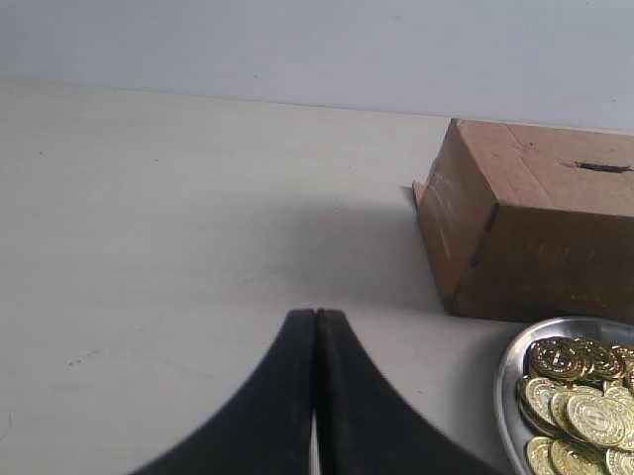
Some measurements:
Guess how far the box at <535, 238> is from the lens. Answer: About 32.3 centimetres.
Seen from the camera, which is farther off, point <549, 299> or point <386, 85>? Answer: I'd go with point <386, 85>.
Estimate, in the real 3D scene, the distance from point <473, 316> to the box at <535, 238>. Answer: Best guess: 8.1 centimetres.
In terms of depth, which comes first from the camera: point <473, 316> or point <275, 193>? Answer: Point <473, 316>, I think.
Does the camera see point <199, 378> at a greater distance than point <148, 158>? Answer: No.
